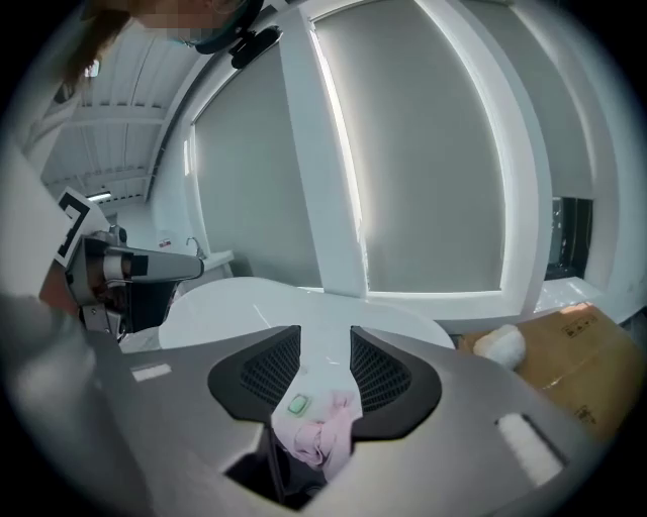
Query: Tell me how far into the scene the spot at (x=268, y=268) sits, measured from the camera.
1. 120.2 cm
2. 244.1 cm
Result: 1
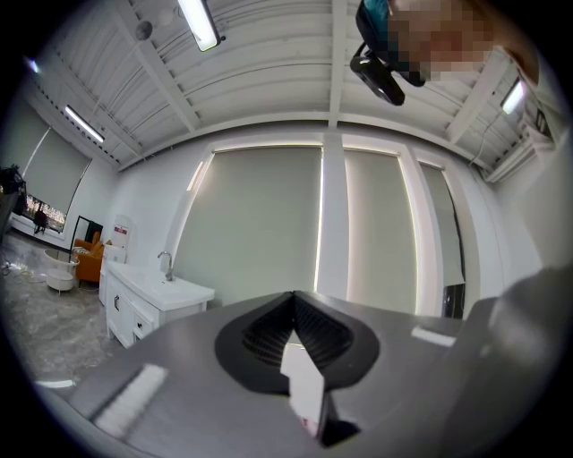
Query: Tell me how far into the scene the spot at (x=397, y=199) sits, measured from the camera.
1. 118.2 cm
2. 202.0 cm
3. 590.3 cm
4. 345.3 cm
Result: 1
